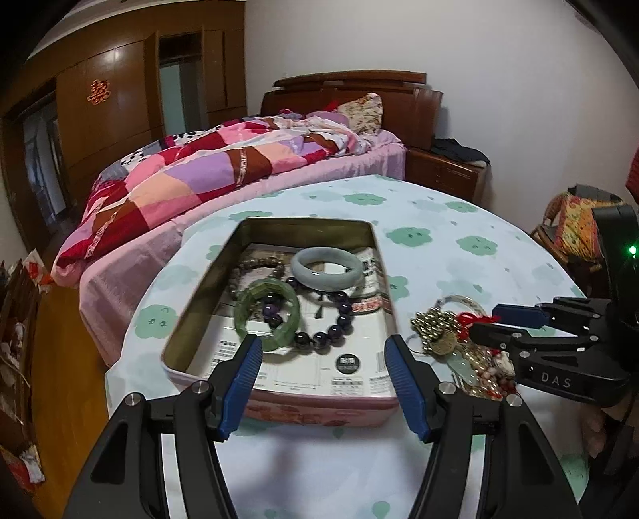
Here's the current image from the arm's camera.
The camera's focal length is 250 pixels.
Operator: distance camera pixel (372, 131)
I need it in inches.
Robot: 57.8 in
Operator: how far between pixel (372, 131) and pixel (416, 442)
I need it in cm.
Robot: 176.0 cm
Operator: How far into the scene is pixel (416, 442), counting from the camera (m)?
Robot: 0.126 m
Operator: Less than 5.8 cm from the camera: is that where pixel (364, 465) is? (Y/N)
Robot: N
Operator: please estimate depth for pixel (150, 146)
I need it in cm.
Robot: 137.6 cm
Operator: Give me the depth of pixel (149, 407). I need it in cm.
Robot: 6.2 cm
